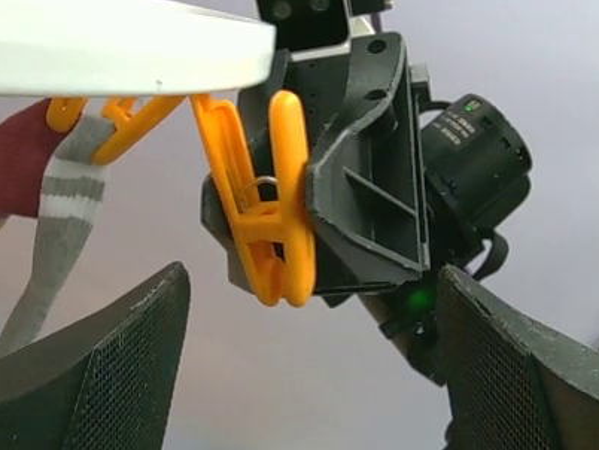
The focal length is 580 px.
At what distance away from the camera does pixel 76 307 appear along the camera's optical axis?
31.75 inches

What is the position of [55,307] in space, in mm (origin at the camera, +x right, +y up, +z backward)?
(-333, -113, -805)

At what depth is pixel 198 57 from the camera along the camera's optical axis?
12.9 centimetres

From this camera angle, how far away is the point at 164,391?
0.13 metres

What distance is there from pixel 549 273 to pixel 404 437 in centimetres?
33.1

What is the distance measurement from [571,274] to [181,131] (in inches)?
23.02

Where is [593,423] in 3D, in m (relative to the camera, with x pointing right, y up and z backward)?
(0.033, -0.023, -0.065)

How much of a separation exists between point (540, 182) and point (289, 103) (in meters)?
0.72

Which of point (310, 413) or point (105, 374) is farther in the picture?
point (310, 413)

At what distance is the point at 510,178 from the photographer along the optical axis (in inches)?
12.33

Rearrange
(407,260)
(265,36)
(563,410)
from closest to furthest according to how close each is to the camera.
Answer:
1. (563,410)
2. (265,36)
3. (407,260)

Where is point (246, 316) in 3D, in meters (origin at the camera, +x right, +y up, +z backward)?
(-0.074, -0.128, -0.826)

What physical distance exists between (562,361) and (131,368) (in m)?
0.07

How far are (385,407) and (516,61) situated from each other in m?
0.53

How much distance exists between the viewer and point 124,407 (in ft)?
0.33

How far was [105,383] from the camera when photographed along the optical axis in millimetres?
92

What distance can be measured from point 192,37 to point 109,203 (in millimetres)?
683

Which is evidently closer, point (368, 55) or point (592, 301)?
point (368, 55)

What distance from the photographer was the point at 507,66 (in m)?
0.74

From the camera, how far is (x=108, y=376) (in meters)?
0.09

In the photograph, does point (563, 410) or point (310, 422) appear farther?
point (310, 422)

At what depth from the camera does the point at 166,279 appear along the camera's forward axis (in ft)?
0.43

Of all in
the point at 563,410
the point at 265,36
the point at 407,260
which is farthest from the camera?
the point at 407,260
